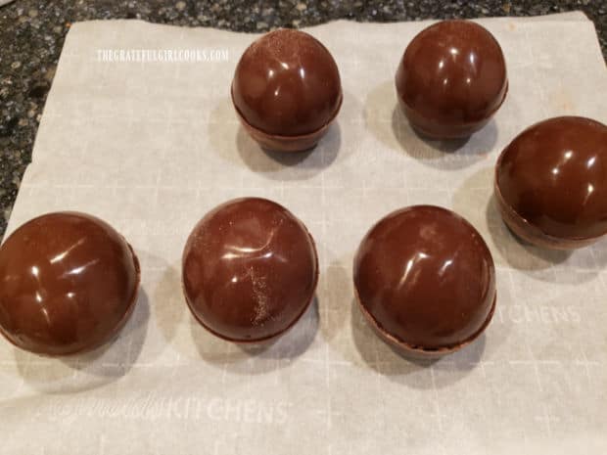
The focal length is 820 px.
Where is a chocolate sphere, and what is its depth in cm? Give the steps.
Location: (425, 280)
Opposite edges: (394, 211), (456, 348)
Apparent span = sqrt((456 - 394)^2 + (348 - 211)^2) = 150 px
Real span: about 6.3 cm
Distance = focal length * real span / apparent span = 820 * 6.3 / 150 = 34.4 cm
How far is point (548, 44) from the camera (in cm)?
44.7
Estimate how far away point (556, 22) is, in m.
0.452
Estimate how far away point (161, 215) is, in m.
0.402
